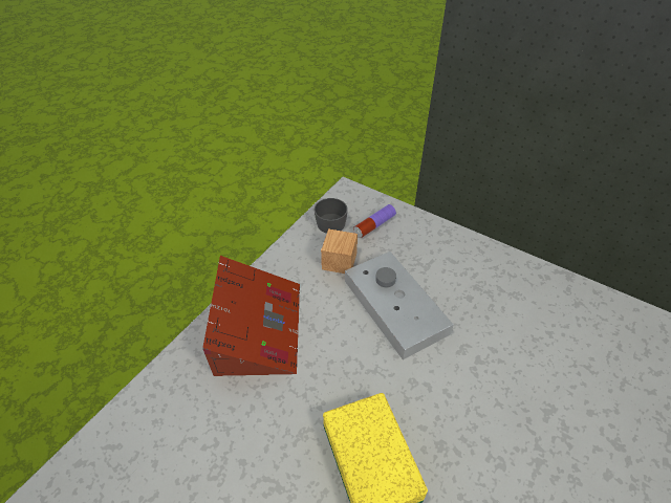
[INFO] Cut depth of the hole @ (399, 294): 0.5 cm
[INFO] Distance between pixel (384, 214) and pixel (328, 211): 7.9 cm
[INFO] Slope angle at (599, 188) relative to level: 90°
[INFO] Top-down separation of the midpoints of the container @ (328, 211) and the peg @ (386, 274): 13.5 cm
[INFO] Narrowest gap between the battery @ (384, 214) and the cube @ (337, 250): 2.5 cm
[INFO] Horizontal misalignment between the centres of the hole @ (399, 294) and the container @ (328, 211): 16.1 cm
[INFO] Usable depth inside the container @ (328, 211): 2.6 cm
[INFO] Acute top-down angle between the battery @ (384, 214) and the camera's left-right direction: 42°
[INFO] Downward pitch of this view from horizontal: 48°
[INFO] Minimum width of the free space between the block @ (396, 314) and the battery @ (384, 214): 4.9 cm
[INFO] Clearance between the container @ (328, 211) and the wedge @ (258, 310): 9.3 cm
